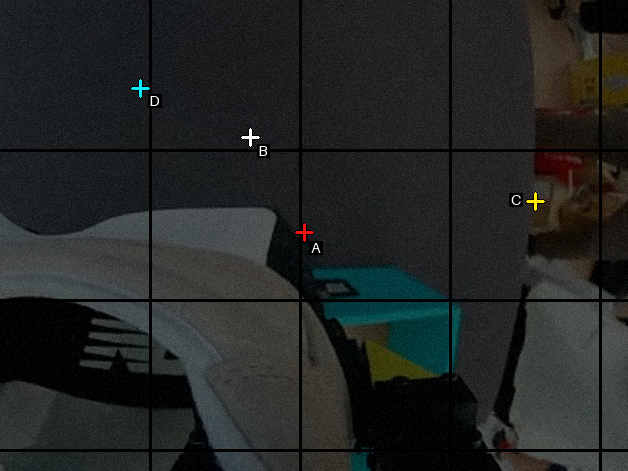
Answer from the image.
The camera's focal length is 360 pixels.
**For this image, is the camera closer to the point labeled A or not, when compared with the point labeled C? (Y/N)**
Y

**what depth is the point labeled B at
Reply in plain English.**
Somewhere near 37.4 centimetres.

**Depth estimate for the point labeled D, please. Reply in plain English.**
33.6 centimetres from the camera.

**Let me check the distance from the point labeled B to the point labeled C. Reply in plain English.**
Roughly 141.0 centimetres in a straight line.

